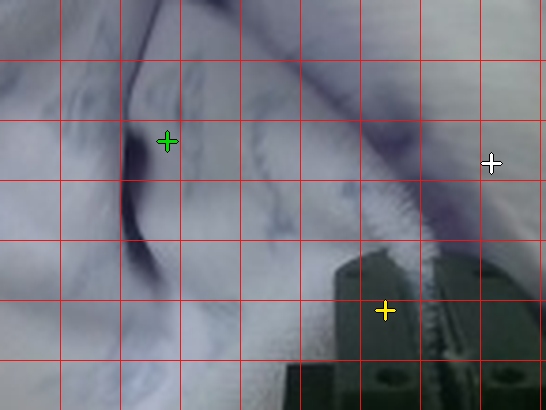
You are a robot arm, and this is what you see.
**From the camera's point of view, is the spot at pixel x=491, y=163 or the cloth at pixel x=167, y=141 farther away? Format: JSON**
{"result": "cloth at pixel x=167, y=141"}

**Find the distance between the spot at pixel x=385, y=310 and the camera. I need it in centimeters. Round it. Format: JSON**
{"result_cm": 9}

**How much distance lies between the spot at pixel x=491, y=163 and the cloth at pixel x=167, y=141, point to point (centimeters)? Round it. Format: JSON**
{"result_cm": 7}

